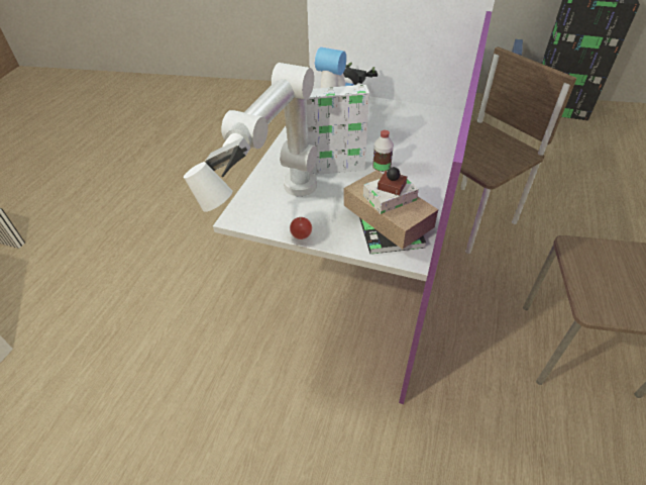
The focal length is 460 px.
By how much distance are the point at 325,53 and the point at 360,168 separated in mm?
404

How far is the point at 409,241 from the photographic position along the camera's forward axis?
4.355 feet

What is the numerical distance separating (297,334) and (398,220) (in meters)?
0.959

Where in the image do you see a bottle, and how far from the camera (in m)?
[383,153], 1.550 m

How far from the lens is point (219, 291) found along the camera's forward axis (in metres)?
2.248

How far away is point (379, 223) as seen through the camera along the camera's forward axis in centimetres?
135.8

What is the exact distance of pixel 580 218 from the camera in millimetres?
2577

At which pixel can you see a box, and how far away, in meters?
[392, 185], 1.303 meters

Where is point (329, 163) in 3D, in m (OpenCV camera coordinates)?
(0.023, -0.277, 1.594)

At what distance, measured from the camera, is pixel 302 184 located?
152.8cm

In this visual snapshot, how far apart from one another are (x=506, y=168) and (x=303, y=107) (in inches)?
48.67

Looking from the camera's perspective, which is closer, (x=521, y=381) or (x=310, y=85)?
(x=310, y=85)

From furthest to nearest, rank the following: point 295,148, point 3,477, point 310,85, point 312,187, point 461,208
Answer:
1. point 461,208
2. point 3,477
3. point 312,187
4. point 295,148
5. point 310,85

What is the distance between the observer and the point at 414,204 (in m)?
1.352

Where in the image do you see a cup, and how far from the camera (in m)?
[207, 187], 0.988 m

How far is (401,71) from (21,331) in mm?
2058

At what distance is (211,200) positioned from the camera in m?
0.998

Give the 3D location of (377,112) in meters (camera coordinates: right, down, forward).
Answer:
(0.227, -0.546, 1.919)

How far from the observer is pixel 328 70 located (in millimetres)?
1556

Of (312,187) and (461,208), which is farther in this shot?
(461,208)
